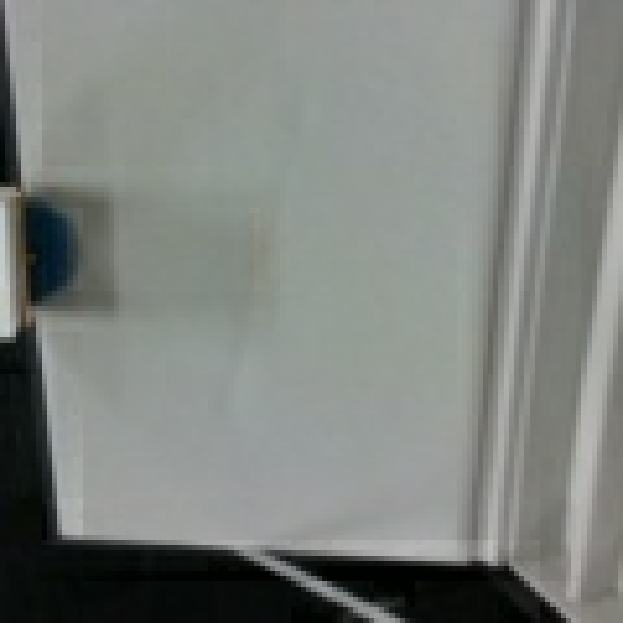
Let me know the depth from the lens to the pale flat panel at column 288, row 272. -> Approx. 11.0 in.
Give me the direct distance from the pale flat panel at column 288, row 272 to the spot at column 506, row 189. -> Approx. 3.2 in.
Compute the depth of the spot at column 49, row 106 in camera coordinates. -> Approx. 10.6 in.
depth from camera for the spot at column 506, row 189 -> Approx. 10.7 in.
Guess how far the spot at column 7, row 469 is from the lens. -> Approx. 14.4 in.
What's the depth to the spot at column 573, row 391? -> Approx. 11.5 in.
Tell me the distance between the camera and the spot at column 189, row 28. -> Approx. 10.1 in.
